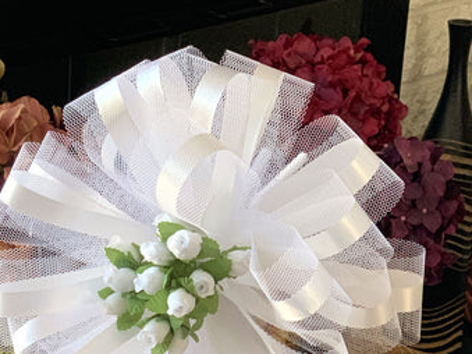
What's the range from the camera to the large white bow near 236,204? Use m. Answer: 1.42 metres
